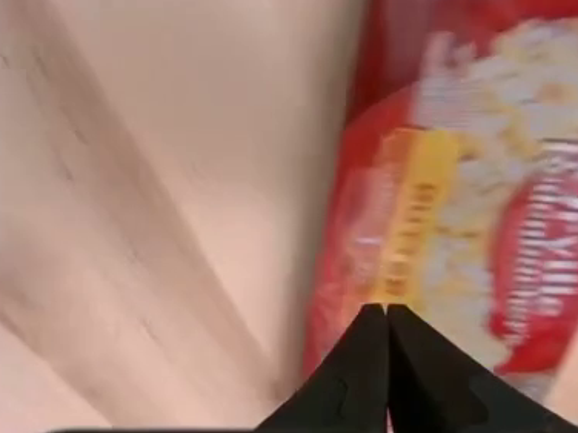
Need to align with the popcorn bag at column 532, row 57: what's my horizontal and vertical correction? Right 32 millimeters, then up 54 millimeters
What's the approach distance from the fingertips to the popcorn bag at column 532, row 57? 23 millimeters
